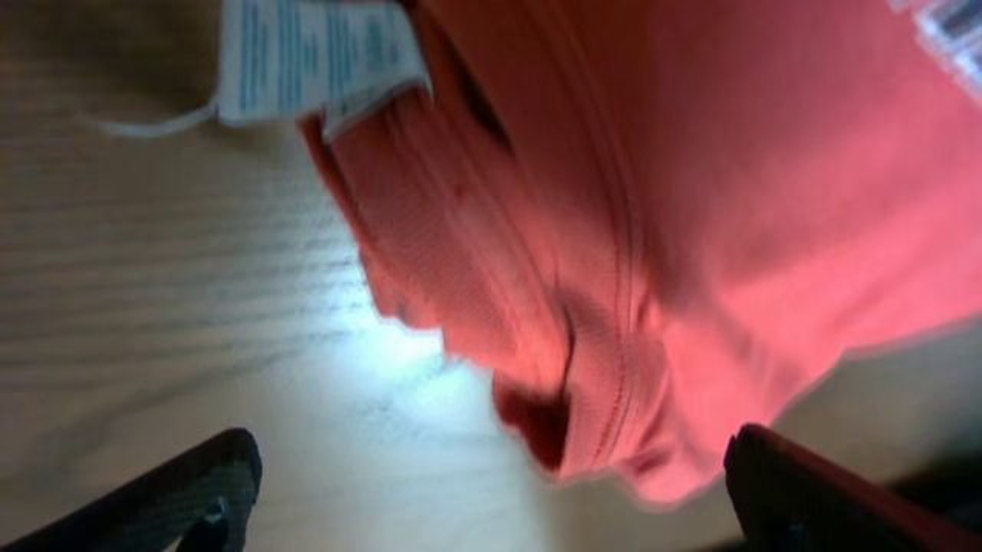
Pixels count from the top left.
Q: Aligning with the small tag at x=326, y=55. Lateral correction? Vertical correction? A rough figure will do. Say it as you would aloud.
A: one inch to the left, three inches up
